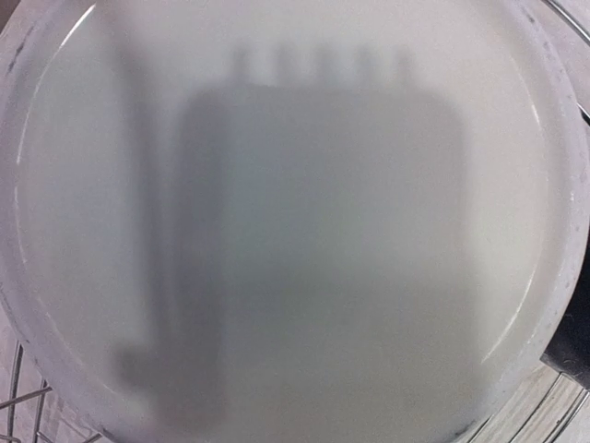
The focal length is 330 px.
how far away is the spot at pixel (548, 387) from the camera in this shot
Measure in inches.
5.8 inches
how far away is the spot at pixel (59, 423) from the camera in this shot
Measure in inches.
6.4 inches
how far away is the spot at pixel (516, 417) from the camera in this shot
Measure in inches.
5.9 inches
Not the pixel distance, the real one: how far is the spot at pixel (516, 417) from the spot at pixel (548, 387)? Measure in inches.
1.1 inches
